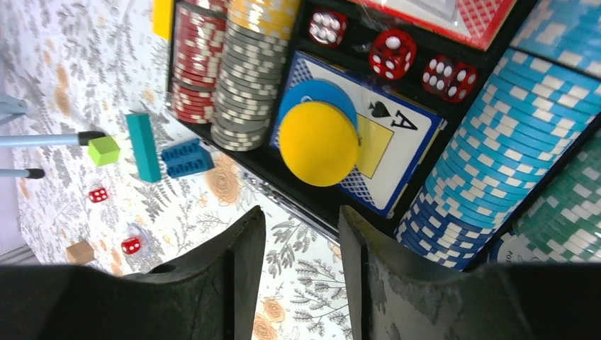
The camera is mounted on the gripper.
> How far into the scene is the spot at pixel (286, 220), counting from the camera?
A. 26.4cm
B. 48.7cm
A
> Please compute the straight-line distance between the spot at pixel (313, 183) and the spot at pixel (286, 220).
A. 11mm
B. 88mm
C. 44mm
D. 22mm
B
